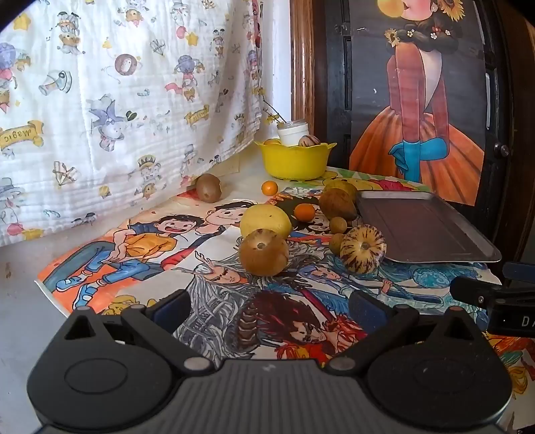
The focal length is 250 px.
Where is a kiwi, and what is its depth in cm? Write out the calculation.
Position in the image: (208, 193)
Edges: (194, 188), (220, 188)
Apparent size = 220 - 194 = 26 px
Physical size: about 5.0 cm
Distance = focal length * physical size / apparent size = 250 * 5.0 / 26 = 48.1 cm
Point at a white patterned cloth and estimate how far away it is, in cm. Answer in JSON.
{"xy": [117, 99], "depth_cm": 24.3}
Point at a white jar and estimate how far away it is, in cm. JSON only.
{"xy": [292, 130], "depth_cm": 58.3}
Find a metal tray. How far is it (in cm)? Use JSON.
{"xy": [425, 230], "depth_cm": 35.3}
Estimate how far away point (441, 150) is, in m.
0.772
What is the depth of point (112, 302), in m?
0.175
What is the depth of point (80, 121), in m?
0.208
